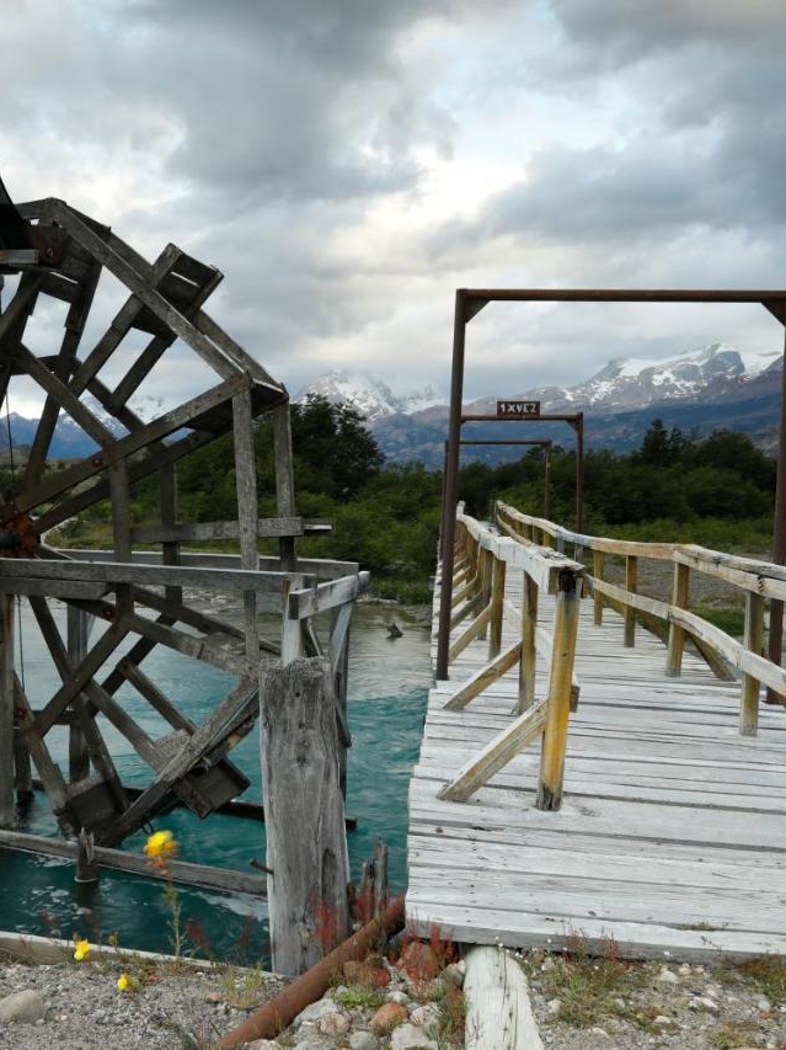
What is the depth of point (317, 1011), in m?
3.305
